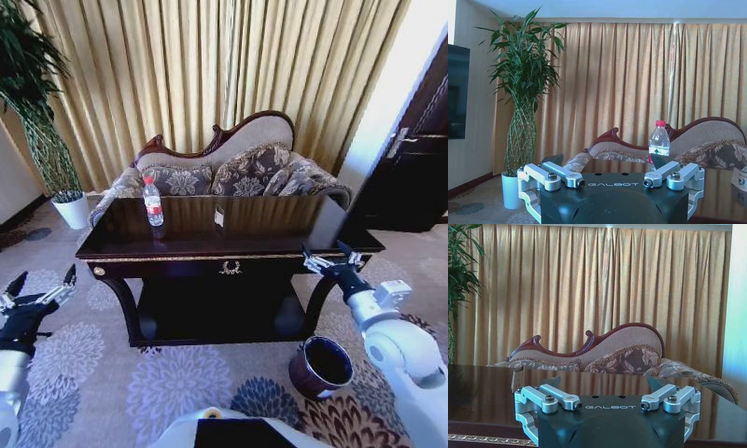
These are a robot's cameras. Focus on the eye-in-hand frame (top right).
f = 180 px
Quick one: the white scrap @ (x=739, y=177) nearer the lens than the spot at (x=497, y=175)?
Yes
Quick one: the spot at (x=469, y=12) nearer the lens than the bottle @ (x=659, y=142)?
No
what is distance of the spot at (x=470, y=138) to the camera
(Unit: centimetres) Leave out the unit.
226.8
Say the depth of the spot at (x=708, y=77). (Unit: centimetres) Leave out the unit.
245.7
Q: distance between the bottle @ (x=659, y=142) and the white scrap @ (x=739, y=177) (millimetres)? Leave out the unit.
292
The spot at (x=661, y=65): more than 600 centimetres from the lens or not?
No
